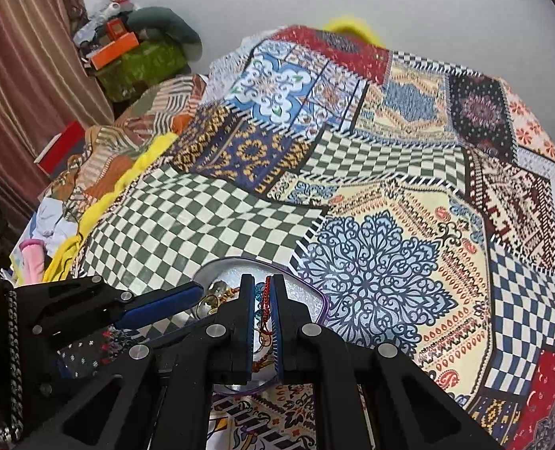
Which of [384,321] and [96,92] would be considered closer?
[384,321]

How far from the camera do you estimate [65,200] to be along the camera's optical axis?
53.3 centimetres

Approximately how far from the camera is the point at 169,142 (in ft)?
1.389

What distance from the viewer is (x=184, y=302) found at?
0.137 meters

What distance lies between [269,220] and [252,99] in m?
0.220

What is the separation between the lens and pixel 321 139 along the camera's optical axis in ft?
1.086

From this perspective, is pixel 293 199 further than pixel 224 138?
No

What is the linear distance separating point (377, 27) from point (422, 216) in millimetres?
1103

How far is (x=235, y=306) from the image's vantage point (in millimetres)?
92

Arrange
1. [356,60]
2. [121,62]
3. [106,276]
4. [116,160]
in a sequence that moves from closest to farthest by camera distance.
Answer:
[106,276] → [356,60] → [116,160] → [121,62]

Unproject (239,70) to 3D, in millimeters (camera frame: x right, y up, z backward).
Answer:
(-63, 276, -371)

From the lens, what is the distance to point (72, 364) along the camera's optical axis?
0.160m

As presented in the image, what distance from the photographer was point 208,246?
221mm

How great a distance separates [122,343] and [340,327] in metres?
0.194

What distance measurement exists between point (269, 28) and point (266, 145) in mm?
1112

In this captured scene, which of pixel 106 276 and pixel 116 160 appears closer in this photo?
pixel 106 276

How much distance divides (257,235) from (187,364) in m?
0.163

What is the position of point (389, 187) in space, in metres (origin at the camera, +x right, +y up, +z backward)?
(0.109, 0.036, -0.221)

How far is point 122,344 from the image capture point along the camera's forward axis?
0.579 ft

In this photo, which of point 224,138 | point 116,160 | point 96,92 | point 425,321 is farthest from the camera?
point 96,92

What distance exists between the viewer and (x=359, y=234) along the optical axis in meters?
0.196

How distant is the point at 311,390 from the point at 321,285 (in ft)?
0.260

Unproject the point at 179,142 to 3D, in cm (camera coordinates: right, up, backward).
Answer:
(-16.4, 14.1, -37.7)
